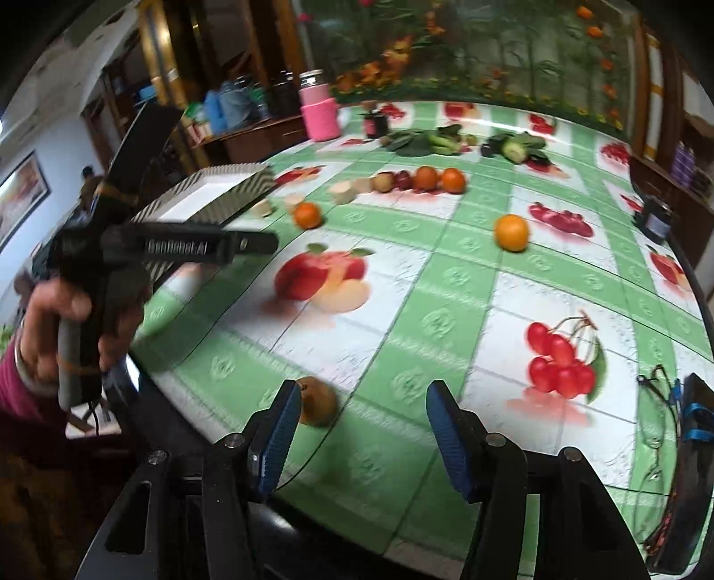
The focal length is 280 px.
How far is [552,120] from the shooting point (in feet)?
1.228

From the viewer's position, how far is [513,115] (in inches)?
16.66

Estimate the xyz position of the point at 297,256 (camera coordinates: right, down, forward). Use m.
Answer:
(-0.058, -0.057, 0.250)

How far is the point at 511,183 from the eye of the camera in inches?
12.24

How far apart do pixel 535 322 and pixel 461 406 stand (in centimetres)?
8.5

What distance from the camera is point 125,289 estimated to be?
0.440ft

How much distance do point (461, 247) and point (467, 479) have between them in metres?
0.208

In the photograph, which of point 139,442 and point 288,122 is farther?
point 288,122

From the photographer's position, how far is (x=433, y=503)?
110mm

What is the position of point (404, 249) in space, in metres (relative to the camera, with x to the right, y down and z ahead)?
(0.040, -0.061, 0.238)

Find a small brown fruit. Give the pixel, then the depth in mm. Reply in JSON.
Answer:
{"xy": [315, 399], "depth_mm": 142}

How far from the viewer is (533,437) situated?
0.121m

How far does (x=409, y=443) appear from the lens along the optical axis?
134mm

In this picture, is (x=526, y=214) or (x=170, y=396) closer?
(x=170, y=396)

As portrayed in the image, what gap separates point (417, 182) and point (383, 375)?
248 mm

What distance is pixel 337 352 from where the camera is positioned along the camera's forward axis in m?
0.179

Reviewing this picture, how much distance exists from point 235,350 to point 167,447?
93mm

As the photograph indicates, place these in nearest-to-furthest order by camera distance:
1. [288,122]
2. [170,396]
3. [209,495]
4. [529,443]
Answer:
[209,495]
[529,443]
[170,396]
[288,122]
